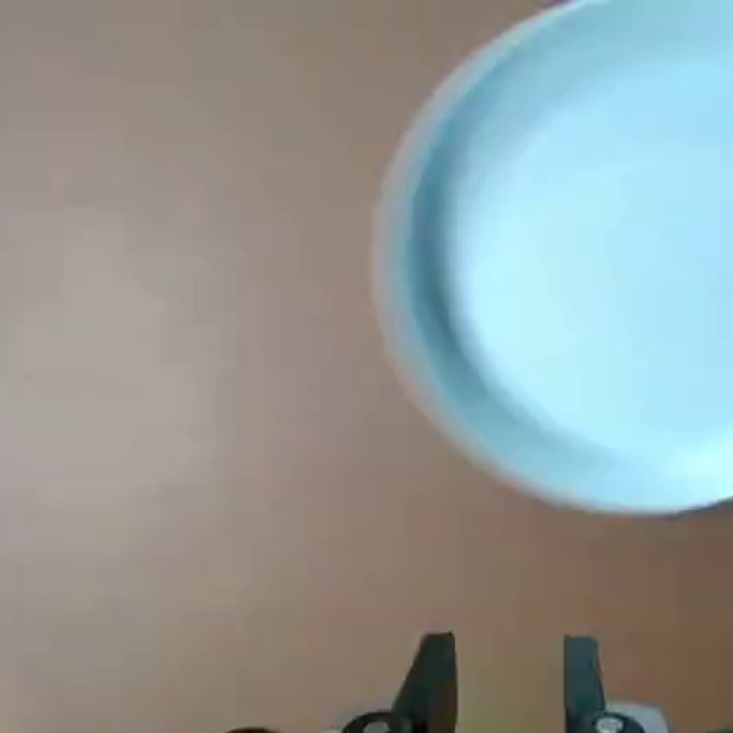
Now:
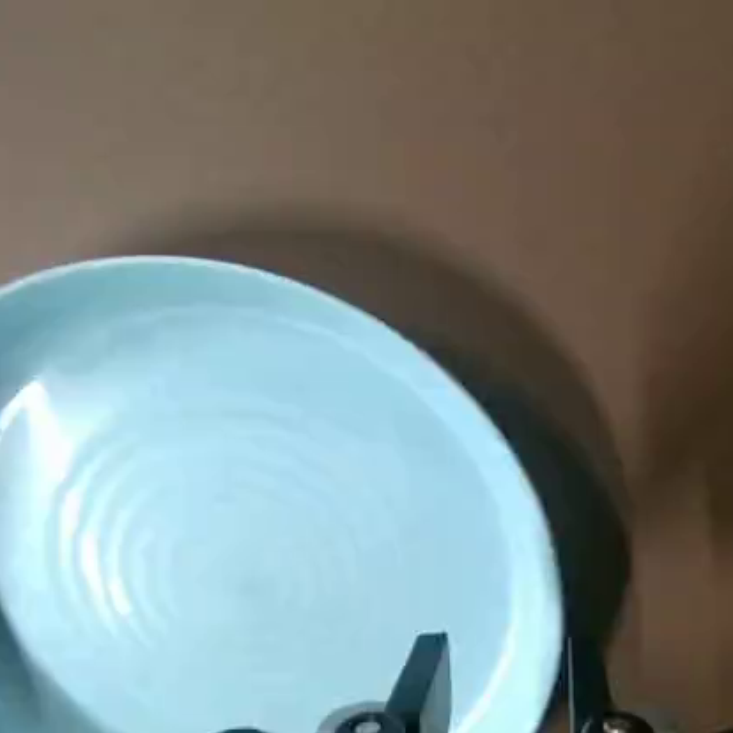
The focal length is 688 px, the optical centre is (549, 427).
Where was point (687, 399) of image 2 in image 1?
out of view
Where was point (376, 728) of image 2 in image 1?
on the gripper
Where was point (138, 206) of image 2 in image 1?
out of view
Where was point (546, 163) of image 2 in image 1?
out of view
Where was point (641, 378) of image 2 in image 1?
out of view
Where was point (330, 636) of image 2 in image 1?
[696, 332]
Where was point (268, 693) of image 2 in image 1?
[639, 380]
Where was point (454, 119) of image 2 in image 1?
out of view
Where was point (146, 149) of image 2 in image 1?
out of view
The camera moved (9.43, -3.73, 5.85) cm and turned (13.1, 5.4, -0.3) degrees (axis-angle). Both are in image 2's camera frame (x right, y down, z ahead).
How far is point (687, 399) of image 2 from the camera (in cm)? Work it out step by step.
In image 1: out of view, so can't triangulate
Estimated depth ≈ 18.0 cm
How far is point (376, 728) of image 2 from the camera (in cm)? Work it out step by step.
In image 1: it moves with the camera, so can't triangulate
Estimated depth ≈ 10.8 cm
